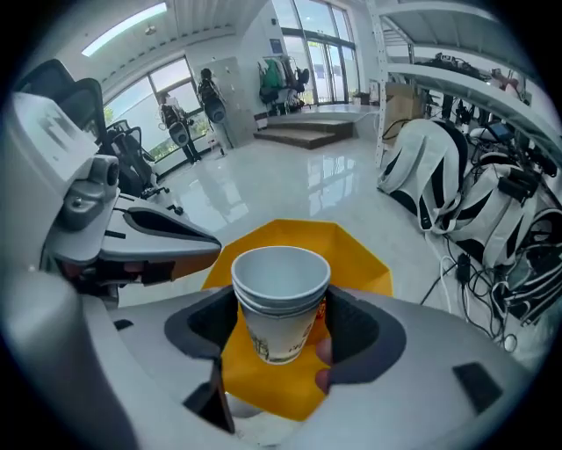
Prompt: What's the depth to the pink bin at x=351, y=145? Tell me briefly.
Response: I don't see any pink bin in this image.

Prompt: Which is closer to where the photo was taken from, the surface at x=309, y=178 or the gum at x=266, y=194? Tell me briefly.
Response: This photo doesn't show any gum.

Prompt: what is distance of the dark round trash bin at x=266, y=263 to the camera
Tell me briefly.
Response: I don't see any dark round trash bin in this image.

